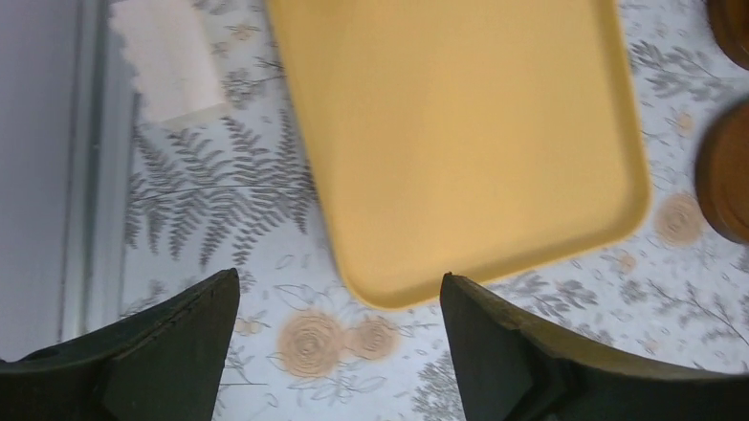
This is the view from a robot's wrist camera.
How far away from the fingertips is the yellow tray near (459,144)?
164 mm.
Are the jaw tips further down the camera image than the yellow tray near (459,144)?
Yes.
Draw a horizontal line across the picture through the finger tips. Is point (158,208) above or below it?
Above.
